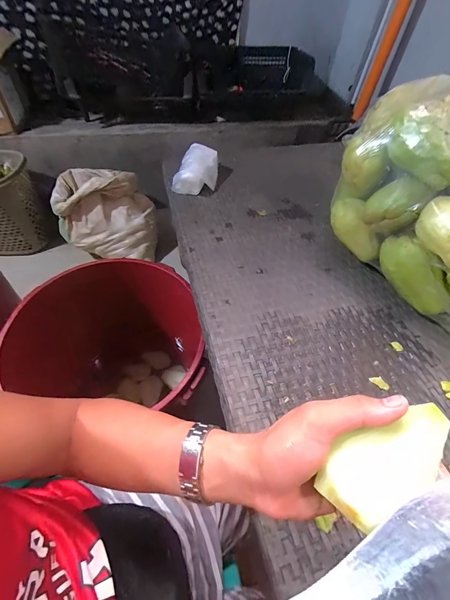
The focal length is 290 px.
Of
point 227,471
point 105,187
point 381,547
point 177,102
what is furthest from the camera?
point 177,102

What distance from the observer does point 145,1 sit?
3.407 ft

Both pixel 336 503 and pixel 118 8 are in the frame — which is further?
pixel 118 8

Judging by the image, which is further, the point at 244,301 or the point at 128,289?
the point at 128,289

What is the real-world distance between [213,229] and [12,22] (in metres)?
1.535

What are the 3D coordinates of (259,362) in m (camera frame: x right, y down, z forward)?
(0.051, 0.092, 0.420)

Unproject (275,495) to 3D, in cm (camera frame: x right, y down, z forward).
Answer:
(3.8, 14.5, 21.2)

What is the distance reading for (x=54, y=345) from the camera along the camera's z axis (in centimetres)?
85.4

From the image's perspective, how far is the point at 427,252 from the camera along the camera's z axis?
1.343 feet

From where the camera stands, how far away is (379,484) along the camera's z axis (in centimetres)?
19.8

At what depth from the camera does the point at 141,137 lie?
131.9 centimetres

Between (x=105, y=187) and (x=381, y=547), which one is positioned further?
(x=105, y=187)

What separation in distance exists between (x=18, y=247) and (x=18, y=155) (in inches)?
15.79

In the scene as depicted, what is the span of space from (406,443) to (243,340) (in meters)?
0.262

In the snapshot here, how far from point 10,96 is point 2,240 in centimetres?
66.1

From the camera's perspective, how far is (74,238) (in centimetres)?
123.2

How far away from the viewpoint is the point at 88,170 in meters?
1.328

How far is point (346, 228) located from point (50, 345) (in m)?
0.847

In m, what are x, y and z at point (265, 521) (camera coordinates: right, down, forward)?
(0.044, 0.238, 0.307)

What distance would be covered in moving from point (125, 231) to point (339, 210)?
1009mm

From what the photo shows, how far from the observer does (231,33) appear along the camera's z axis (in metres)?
1.309

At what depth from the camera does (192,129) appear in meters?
1.379

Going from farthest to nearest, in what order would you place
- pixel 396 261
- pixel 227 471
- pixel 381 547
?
pixel 396 261 > pixel 227 471 > pixel 381 547
